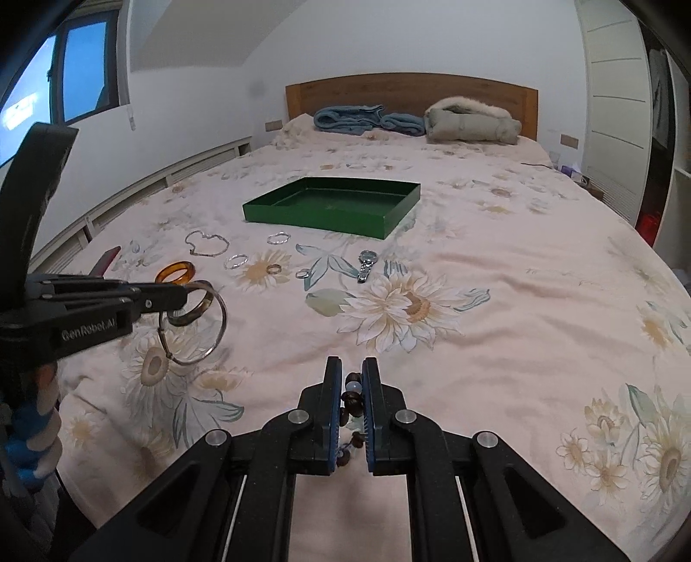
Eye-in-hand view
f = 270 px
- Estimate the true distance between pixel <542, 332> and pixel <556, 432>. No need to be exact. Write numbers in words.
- One hundred eight millimetres
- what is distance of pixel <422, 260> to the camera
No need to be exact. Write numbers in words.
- Three hundred thirty-four millimetres
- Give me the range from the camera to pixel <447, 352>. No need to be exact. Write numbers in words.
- Two hundred seventeen millimetres
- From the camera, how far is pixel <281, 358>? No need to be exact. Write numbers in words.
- Two hundred twenty-nine millimetres
